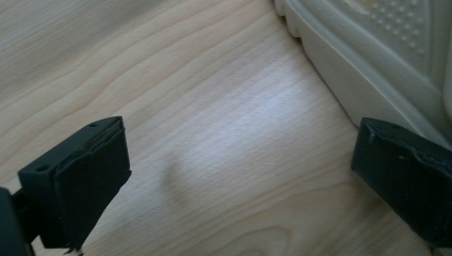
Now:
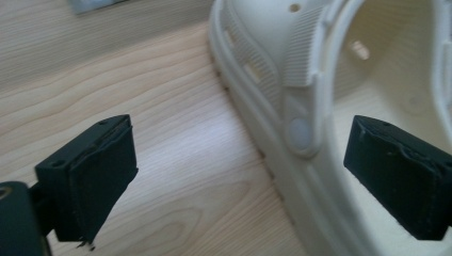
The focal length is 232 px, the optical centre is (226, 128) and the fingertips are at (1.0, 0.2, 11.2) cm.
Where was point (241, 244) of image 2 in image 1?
out of view
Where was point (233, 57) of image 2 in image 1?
out of view
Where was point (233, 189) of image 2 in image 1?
[335, 195]
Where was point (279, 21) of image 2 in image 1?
out of view
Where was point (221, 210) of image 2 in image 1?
[320, 229]
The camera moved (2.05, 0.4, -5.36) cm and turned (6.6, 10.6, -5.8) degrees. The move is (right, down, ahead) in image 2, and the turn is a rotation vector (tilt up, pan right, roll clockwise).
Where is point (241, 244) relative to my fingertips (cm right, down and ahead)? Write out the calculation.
In image 1: out of view, so can't triangulate
Estimated depth ~ 14.7 cm
Right of the camera = (x - centre x) * depth / focal length = (241 - 226) * 14.7 / 232 = 1.0 cm
Down from the camera = (y - centre y) * depth / focal length = (244 - 128) * 14.7 / 232 = 7.3 cm
From the fingertips = (right, down, depth) - fingertips = (1.0, 7.3, 14.7) - (1.0, 0.2, 11.2) = (0.0, 7.1, 3.5) cm
Would closing now pinch that exact spot? no
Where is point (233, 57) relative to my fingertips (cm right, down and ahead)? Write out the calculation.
In image 1: out of view, so can't triangulate
Estimated depth ~ 16.6 cm
Right of the camera = (x - centre x) * depth / focal length = (233 - 226) * 16.6 / 232 = 0.5 cm
Down from the camera = (y - centre y) * depth / focal length = (57 - 128) * 16.6 / 232 = -5.1 cm
From the fingertips = (right, down, depth) - fingertips = (0.5, -5.1, 16.6) - (1.0, 0.2, 11.2) = (-0.5, -5.3, 5.4) cm
Would closing now pinch that exact spot? no
